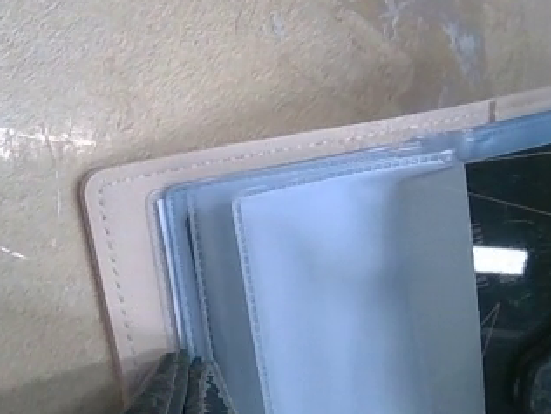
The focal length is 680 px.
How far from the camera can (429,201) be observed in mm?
148

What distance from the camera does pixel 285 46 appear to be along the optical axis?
0.175 metres

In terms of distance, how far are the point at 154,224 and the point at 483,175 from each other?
0.070 meters

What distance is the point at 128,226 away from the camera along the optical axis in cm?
14.0

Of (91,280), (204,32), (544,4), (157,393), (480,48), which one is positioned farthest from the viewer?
(544,4)

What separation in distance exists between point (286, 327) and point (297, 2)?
0.275 feet

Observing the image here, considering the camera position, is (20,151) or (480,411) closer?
(20,151)

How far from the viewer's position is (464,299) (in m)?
0.149

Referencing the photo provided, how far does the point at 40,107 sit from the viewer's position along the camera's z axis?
0.423 feet

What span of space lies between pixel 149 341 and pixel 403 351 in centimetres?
5.7

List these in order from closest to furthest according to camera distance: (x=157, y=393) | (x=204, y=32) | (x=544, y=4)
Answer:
(x=157, y=393) < (x=204, y=32) < (x=544, y=4)

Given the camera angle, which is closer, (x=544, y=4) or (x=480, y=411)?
(x=480, y=411)

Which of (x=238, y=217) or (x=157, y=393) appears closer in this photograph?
(x=157, y=393)

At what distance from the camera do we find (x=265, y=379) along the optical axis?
14.5 centimetres

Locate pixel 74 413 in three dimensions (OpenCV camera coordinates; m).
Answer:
(-0.041, 0.042, 0.133)

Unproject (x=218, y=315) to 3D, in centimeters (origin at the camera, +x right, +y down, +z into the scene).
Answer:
(-1.3, 2.4, 14.7)

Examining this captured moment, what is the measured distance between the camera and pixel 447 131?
0.161m

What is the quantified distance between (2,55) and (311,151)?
7.2cm

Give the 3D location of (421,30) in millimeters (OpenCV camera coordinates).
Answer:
(44, -53, 216)

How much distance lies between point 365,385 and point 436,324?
0.021 meters

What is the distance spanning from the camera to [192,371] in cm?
13.0

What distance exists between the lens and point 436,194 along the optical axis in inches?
5.81
